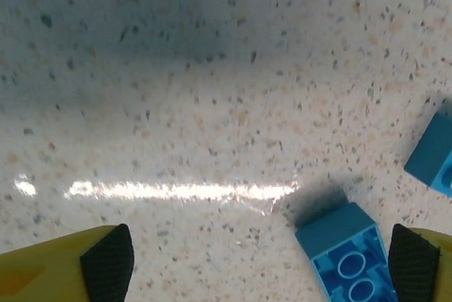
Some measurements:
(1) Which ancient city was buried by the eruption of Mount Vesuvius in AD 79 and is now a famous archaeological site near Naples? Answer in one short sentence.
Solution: The city was Pompeii.
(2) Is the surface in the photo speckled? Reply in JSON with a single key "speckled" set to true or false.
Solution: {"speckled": true}
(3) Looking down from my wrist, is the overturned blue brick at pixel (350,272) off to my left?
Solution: No
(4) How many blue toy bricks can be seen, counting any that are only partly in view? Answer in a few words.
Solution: Two blue bricks
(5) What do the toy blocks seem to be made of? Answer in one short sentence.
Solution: They seem to be made of plastic.
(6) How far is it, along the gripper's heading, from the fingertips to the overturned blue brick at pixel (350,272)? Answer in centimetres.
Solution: Estimated 4.1 cm.
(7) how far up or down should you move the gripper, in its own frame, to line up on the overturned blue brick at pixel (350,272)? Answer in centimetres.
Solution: It's 5.9 cm down.
